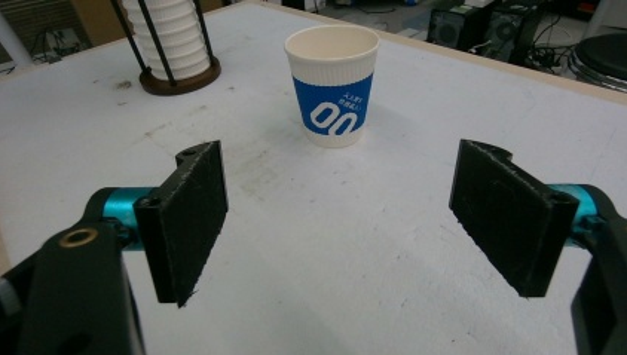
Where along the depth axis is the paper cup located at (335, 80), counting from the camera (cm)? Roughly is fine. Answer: 25
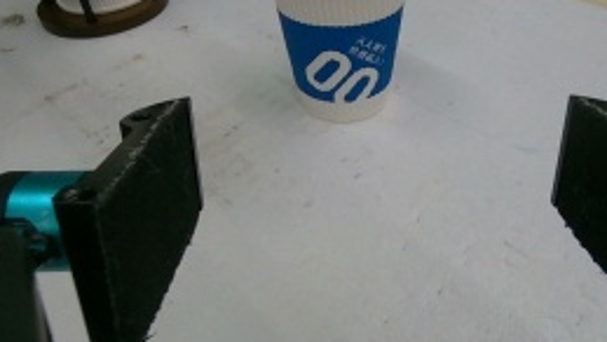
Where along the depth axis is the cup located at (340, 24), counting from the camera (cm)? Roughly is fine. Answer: 26
